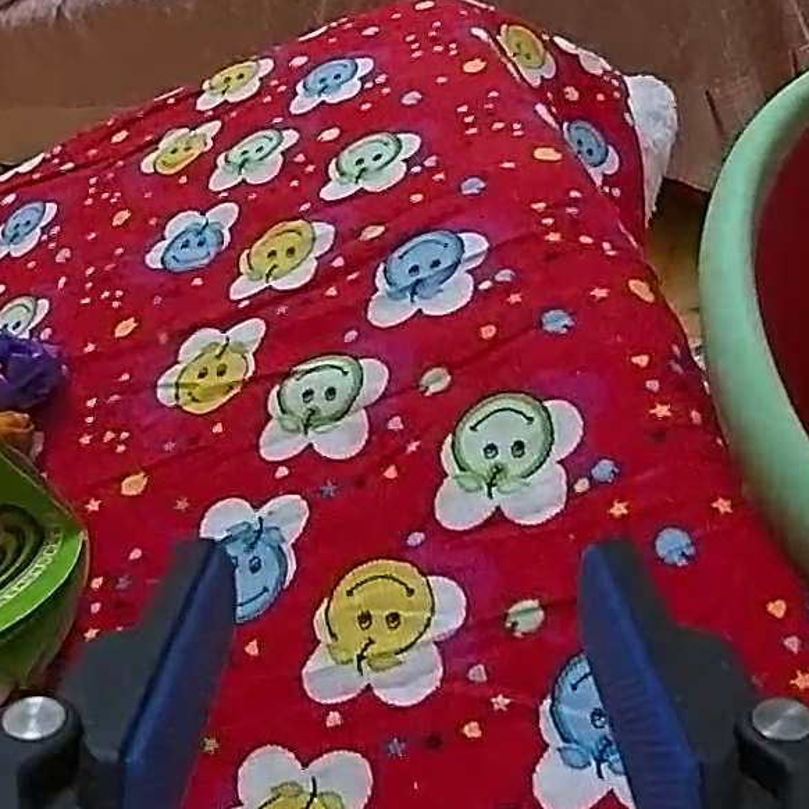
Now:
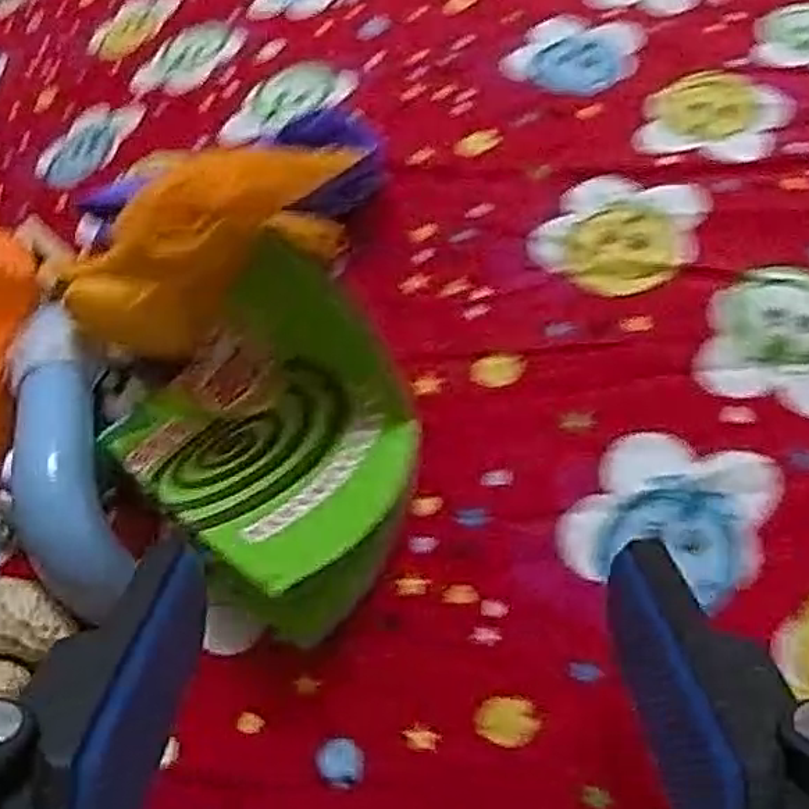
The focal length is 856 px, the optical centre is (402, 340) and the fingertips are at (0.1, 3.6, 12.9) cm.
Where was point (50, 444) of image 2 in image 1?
out of view
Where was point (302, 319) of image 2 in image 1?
out of view
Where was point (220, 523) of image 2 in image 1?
out of view
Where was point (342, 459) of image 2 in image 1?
[37, 565]
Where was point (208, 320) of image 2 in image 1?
out of view
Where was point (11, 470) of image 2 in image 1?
out of view
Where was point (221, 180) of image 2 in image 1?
out of view
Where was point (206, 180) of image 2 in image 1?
out of view
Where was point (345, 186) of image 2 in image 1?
[25, 386]
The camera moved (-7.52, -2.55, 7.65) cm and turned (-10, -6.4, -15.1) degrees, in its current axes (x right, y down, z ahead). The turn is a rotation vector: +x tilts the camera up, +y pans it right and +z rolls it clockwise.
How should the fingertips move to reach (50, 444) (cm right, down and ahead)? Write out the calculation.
In image 1: out of view, so can't triangulate
Depth by eye ≈ 16.2 cm
Right of the camera ≈ -7.1 cm
Down from the camera ≈ 2.1 cm
Offset = (right, down, depth) − fingertips = (-7.1, 2.1, 16.2) − (0.1, 3.6, 12.9) = (-7.2, -1.5, 3.3) cm
If I closed now, would that point be between the fingertips? no
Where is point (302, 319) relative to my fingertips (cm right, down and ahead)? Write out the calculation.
In image 1: out of view, so can't triangulate
Depth by eye ≈ 16.7 cm
Right of the camera = (x − centre x) × depth / focal length = (302 − 402) × 16.7 / 856 = -2.0 cm
Down from the camera = (y − centre y) × depth / focal length = (319 − 340) × 16.7 / 856 = -0.4 cm
Offset = (right, down, depth) − fingertips = (-2.0, -0.4, 16.7) − (0.1, 3.6, 12.9) = (-2.1, -4.0, 3.8) cm
If I closed now, would that point be between the fingertips? no
